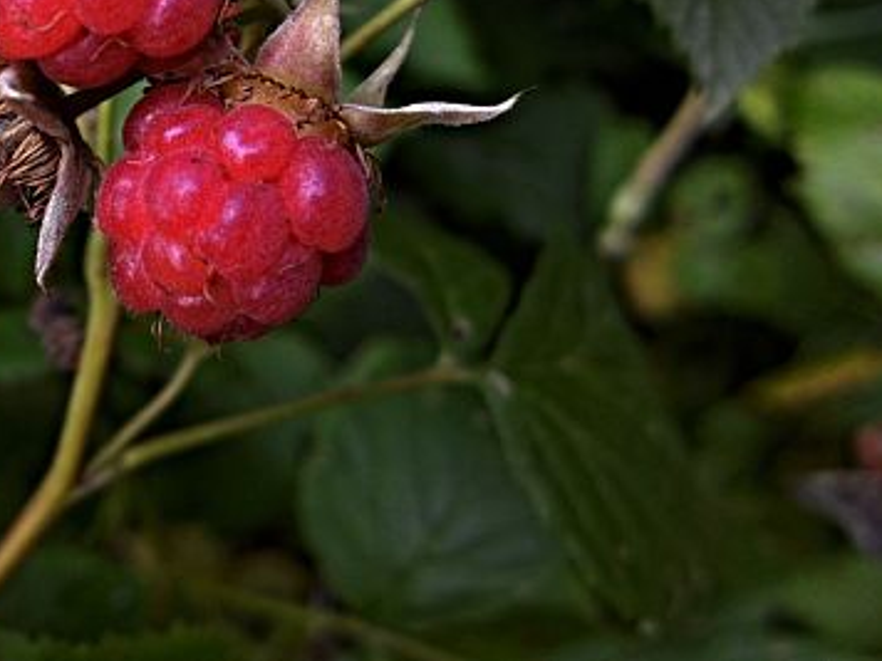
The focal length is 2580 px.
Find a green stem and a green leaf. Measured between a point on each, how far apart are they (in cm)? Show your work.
Green stem: at (261, 419), depth: about 18.0 cm
Green leaf: at (600, 441), depth: about 19.1 cm
Difference across the image: about 2.6 cm
Depth difference = 19.1 - 18.0 = 1.1 cm
Straight-line distance = sqrt(difference across the image^2 + depth difference^2) = sqrt(2.6^2 + 1.1^2) = 2.8 cm
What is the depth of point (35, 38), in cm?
13.4
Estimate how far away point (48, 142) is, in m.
0.141
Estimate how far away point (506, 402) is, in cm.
19.1
